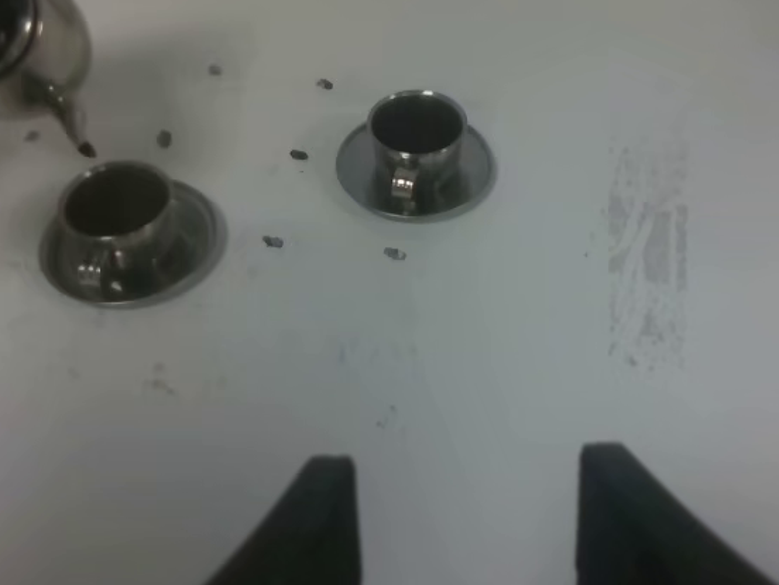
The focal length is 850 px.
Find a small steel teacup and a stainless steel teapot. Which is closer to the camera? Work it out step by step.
Small steel teacup: at (417, 127), depth ~ 49.9 cm
Stainless steel teapot: at (34, 47), depth ~ 40.6 cm
Depths: 40.6 < 49.9
Closer to the camera: stainless steel teapot
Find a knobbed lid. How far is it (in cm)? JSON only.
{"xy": [6, 4], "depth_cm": 39.5}
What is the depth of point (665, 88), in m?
0.580
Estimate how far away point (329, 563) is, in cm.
9.3
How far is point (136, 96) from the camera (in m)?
0.568
